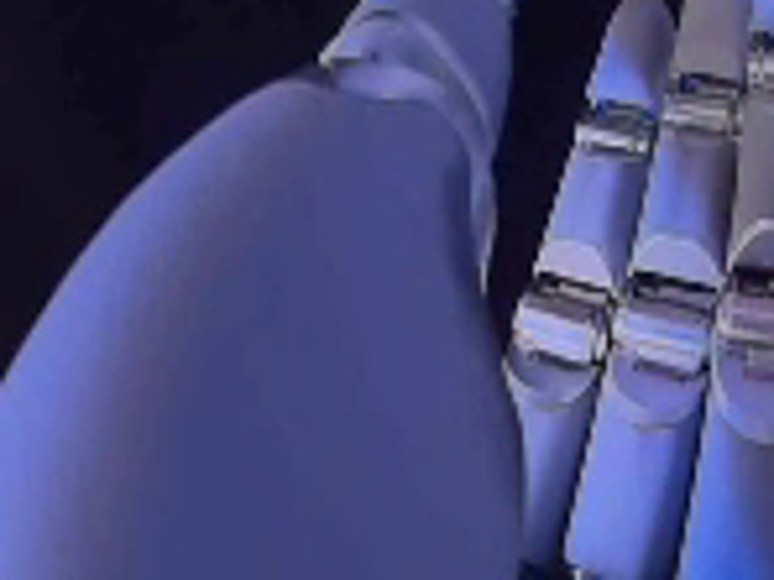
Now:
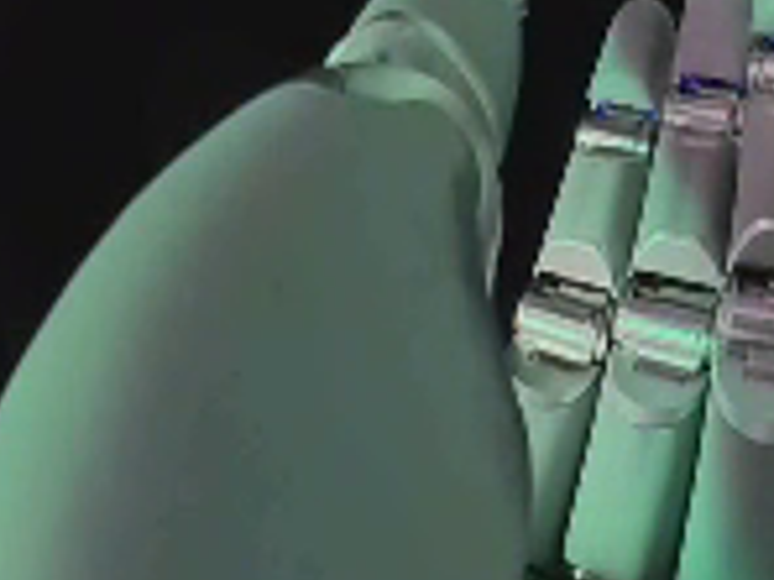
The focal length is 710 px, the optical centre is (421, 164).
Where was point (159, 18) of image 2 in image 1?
out of view
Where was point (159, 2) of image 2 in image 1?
out of view
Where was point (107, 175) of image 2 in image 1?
[141, 27]
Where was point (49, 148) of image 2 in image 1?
[82, 9]
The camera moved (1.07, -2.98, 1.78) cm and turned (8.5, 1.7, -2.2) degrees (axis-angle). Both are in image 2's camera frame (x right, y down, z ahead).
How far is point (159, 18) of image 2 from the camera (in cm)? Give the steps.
Same point in image 1: out of view, so can't triangulate
Estimated depth ≈ 70.6 cm
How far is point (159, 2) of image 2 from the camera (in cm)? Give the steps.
Same point in image 1: out of view, so can't triangulate
Estimated depth ≈ 71.4 cm
